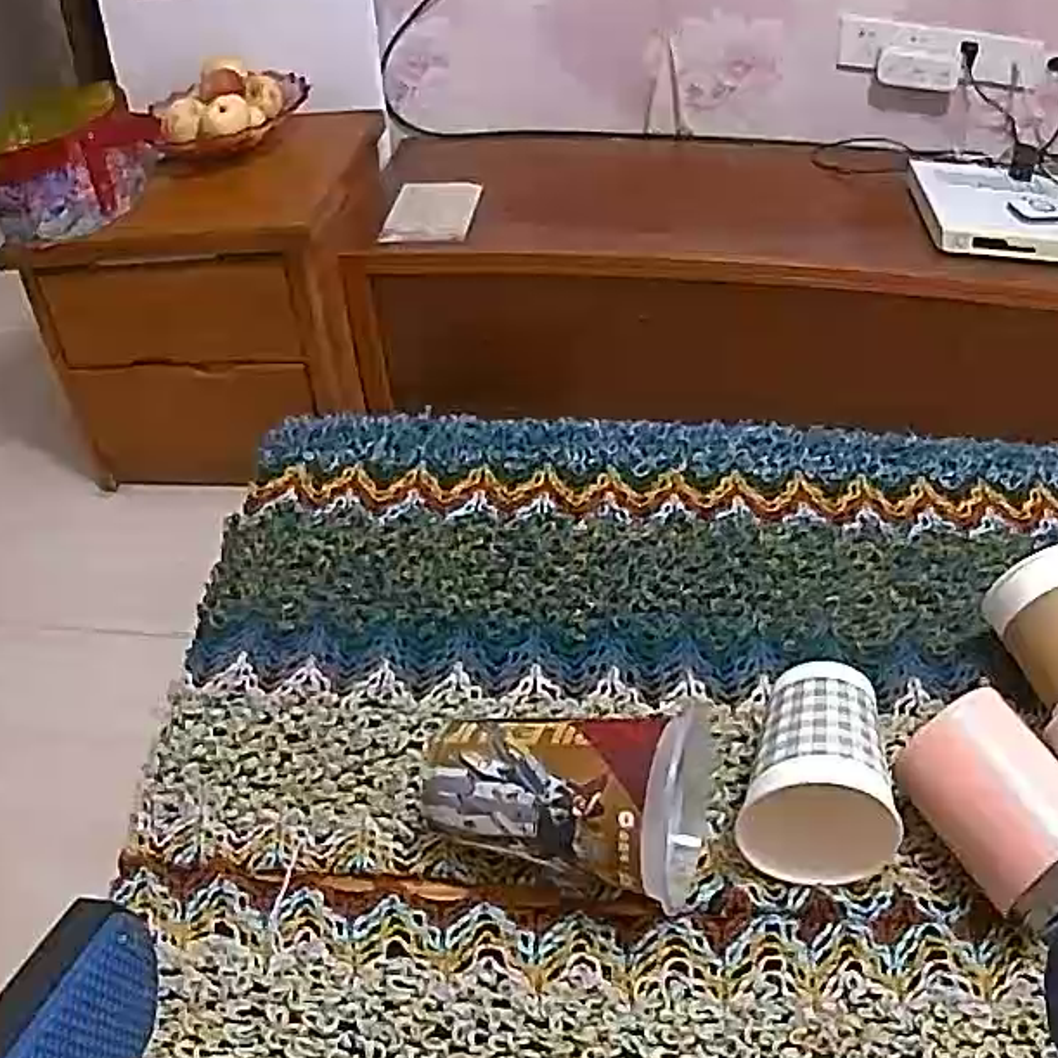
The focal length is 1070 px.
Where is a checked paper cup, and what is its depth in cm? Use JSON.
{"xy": [819, 773], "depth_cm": 41.8}
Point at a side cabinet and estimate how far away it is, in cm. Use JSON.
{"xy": [170, 300], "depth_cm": 131.2}
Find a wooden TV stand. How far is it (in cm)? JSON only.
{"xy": [863, 300], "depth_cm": 135.6}
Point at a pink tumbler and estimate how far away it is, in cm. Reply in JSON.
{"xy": [1003, 807], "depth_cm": 42.6}
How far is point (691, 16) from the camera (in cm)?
144.2
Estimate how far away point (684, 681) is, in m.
0.538
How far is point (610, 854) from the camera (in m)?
0.414
